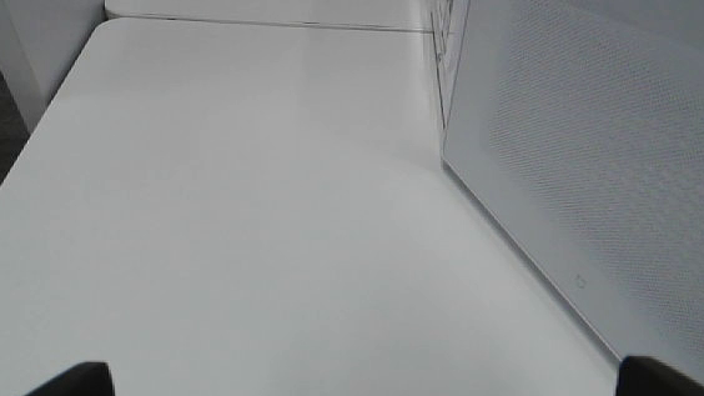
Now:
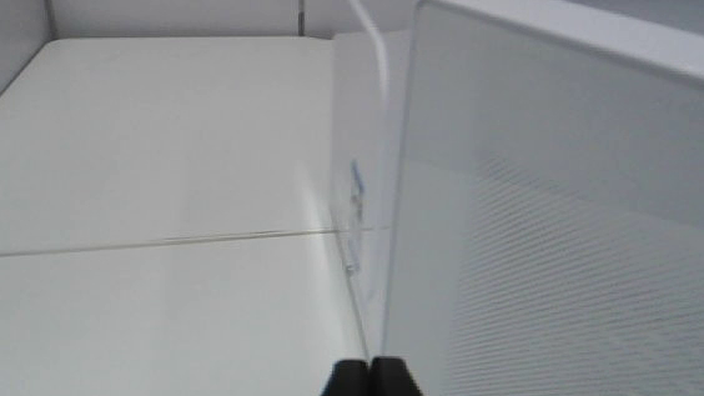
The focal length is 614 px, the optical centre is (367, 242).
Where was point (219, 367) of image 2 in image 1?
[340, 112]
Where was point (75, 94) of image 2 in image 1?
out of view
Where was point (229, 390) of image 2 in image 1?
[347, 126]
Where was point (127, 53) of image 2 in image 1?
out of view
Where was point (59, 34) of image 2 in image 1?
out of view
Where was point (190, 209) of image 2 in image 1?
[321, 4]
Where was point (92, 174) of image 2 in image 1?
out of view
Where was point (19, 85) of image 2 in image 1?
out of view
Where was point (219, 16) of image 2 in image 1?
out of view
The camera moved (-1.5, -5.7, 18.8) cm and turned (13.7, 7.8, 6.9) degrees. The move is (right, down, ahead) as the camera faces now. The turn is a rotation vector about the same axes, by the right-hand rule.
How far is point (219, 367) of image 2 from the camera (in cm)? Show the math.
Same point in image 1: (340, 112)
Lens distortion: small
Without the rotation = (340, 112) rotated by (-13.7, -7.8, -6.9) degrees = (250, 269)
Parallax in y = 269 - 367 = -98 px
Pixels from centre = 269 - 242 = 27 px
Depth = (focal length * move down - pixels from centre * move ahead) / parallax = (614 * (-5.7) - 27 * 18.8) / (-98) = (-3499.8 - 507.6) / (-98) = -4007.4 / (-98) = 40.9 cm
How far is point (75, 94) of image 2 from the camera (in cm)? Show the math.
Same point in image 1: out of view, so can't triangulate
Depth by eye: about 80.7 cm
